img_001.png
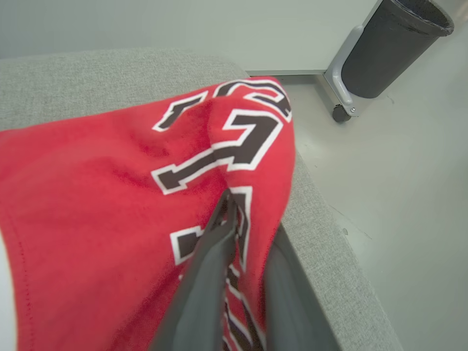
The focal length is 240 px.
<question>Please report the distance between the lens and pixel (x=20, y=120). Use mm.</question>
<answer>191</answer>
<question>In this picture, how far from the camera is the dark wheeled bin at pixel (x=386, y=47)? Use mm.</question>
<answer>703</answer>
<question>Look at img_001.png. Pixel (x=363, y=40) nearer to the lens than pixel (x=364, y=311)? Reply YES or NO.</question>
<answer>NO.</answer>
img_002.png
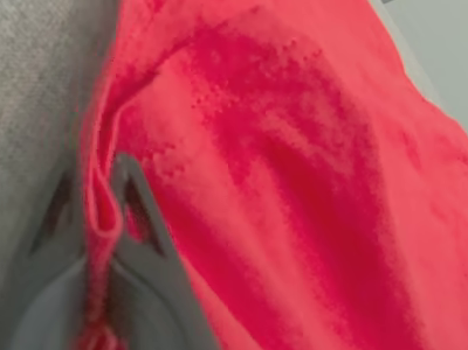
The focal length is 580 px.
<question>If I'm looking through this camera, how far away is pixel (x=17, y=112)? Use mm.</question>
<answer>100</answer>
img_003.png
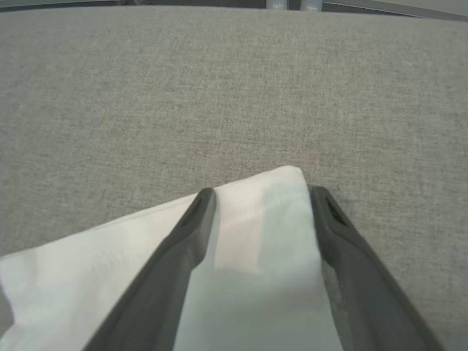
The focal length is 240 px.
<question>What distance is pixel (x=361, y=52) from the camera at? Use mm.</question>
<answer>122</answer>
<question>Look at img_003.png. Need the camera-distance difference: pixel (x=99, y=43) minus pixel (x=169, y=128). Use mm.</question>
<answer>24</answer>
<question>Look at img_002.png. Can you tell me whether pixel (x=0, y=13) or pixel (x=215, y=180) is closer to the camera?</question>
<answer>pixel (x=0, y=13)</answer>
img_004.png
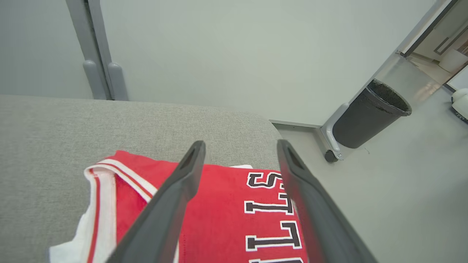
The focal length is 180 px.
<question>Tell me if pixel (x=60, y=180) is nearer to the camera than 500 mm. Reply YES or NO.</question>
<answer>YES.</answer>
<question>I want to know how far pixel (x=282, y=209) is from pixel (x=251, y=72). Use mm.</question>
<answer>591</answer>
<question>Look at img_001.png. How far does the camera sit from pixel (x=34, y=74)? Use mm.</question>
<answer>219</answer>
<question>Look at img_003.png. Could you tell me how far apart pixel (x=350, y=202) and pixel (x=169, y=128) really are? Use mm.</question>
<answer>91</answer>
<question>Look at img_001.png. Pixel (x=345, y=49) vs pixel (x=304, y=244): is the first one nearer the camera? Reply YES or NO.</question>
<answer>NO.</answer>
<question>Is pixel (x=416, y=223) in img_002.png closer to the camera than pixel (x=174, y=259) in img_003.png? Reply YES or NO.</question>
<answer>NO.</answer>
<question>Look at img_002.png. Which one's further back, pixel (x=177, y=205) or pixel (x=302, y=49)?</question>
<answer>pixel (x=302, y=49)</answer>
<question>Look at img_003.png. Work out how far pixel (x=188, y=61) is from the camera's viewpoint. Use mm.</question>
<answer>133</answer>
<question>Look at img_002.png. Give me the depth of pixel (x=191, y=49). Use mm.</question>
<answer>138</answer>
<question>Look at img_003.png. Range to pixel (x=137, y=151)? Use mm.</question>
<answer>119</answer>
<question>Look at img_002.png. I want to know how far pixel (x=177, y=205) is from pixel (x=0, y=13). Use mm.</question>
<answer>53</answer>
